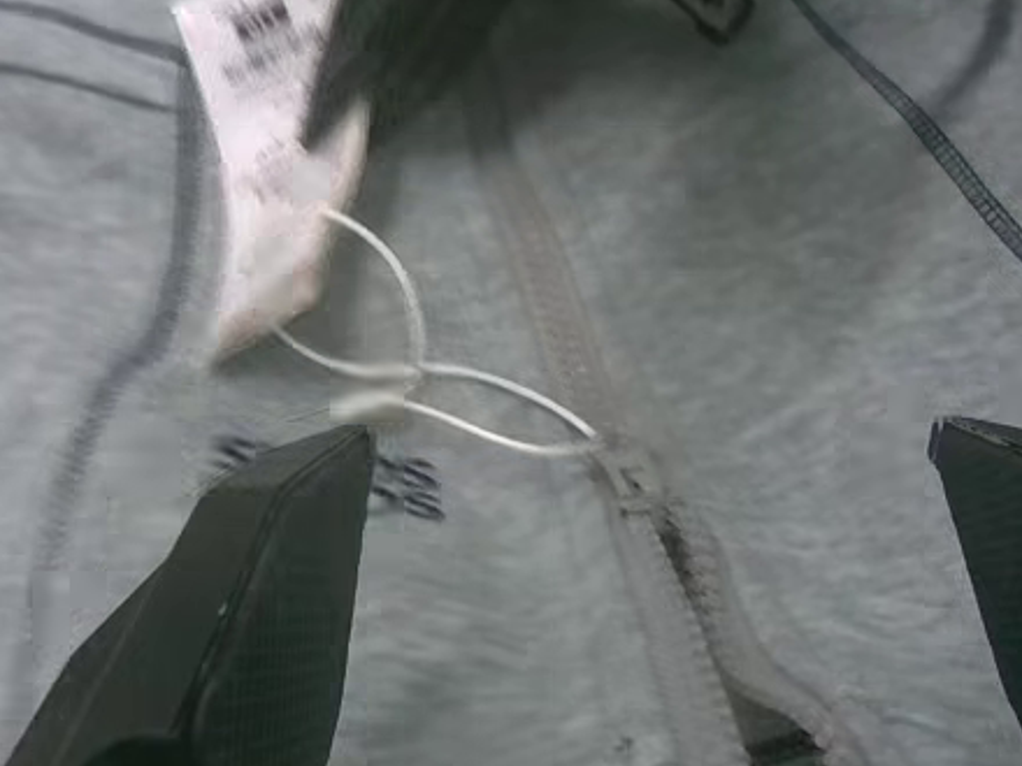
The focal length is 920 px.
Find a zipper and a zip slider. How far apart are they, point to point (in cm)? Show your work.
Zipper: pixel (704, 646), depth: about 13.6 cm
Zip slider: pixel (632, 477), depth: about 15.7 cm
Gap across the image: about 2.5 cm
Depth gap = 15.7 - 13.6 = 2.1 cm
Total distance = sqrt(gap across the image^2 + depth gap^2) = sqrt(2.5^2 + 2.1^2) = 3.3 cm
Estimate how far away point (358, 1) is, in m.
0.192
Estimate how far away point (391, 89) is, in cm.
20.1
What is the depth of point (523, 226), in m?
0.190
